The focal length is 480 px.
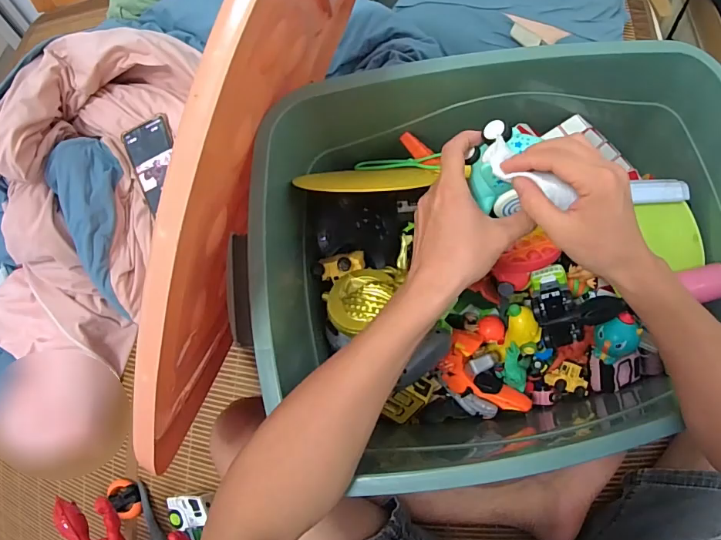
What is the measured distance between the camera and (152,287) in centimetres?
28.6

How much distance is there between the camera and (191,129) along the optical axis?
9.92 inches

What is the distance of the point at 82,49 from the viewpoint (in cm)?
53.8

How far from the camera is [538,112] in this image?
50.6cm

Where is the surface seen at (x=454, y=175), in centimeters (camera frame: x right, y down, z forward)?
(7.3, -7.5, 36.6)

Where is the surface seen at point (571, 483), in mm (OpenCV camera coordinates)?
(246, 270, 500)

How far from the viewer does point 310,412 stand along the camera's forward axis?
1.023ft

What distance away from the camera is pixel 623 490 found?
48.9cm

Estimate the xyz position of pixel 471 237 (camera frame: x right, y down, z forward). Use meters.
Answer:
(0.081, -0.024, 0.342)

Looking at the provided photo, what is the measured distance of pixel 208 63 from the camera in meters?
0.241

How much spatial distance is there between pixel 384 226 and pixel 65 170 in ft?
1.477

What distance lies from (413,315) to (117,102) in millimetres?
545

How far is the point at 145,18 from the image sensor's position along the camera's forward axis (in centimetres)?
75.1

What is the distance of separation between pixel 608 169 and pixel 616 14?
1.690ft

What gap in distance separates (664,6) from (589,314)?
0.665 metres

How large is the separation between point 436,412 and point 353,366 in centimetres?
28.7

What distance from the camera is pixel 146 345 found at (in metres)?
0.304

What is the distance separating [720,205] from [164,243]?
0.534 meters
